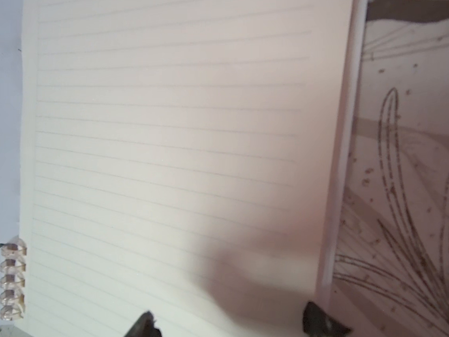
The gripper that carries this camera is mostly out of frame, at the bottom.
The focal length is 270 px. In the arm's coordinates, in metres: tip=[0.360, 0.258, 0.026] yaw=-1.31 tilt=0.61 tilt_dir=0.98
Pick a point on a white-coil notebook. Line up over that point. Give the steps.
White-coil notebook: pixel (183, 45)
Going straight down, the gripper lands at: (248, 308)
Gap right in the picture ≈ -0.026 m
Gap up in the picture ≈ 0.101 m
Picture right, in the arm's axes = (cos(yaw), sin(yaw)) = (cos(-1.31), sin(-1.31)) = (0.258, -0.966)
Picture up, in the arm's axes = (-sin(yaw), cos(yaw)) = (0.966, 0.258)
Move = gap right × picture right + gap up × picture up = -0.026 × (0.258, -0.966) + 0.101 × (0.966, 0.258) = (0.091, 0.051) m
Goal = tip + move = (0.360, 0.258) + (0.091, 0.051) = (0.451, 0.309) m
Length of the move = √(0.091² + 0.051²) = 0.104 m
Lined up before moving (within 0.02 m)? 0.104 ≥ 0.02, so no
